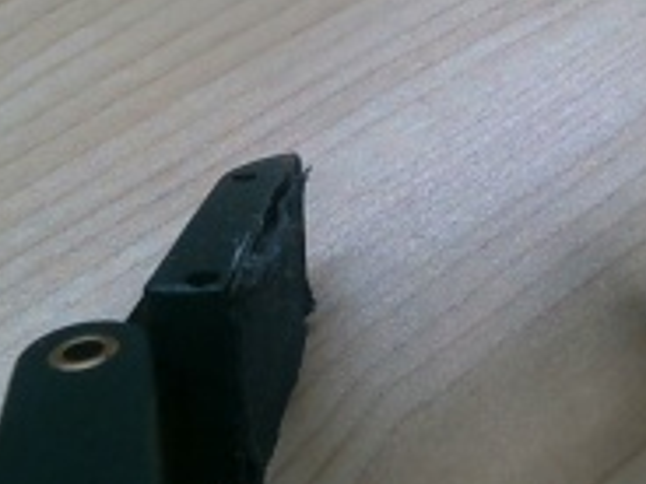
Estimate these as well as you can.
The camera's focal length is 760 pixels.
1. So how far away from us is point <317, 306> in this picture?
Around 112 millimetres
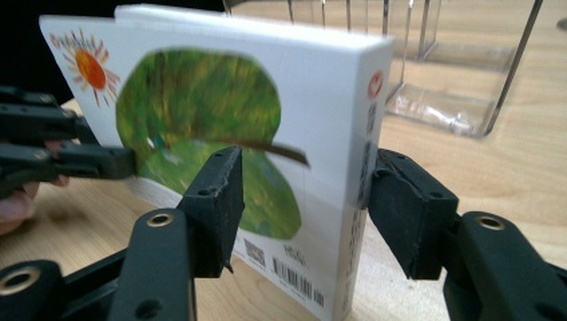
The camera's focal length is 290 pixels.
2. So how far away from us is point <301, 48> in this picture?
Around 76 millimetres
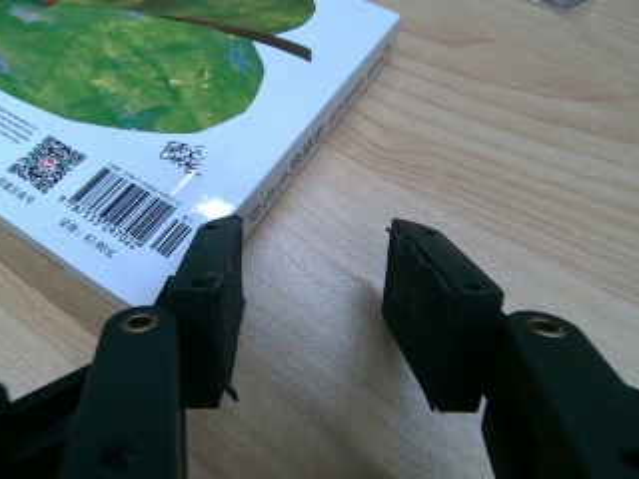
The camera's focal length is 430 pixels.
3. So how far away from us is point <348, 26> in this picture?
Around 136 millimetres
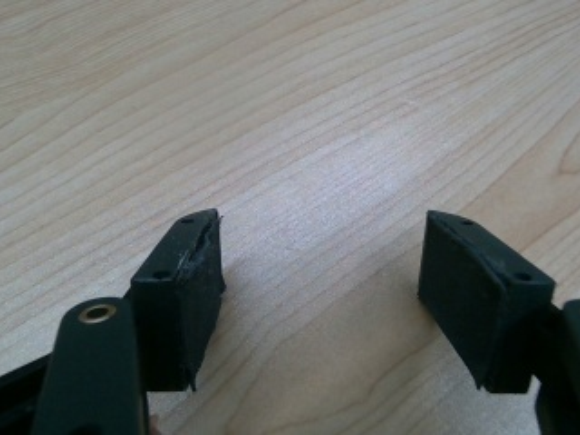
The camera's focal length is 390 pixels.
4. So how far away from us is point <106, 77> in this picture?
Around 150 millimetres
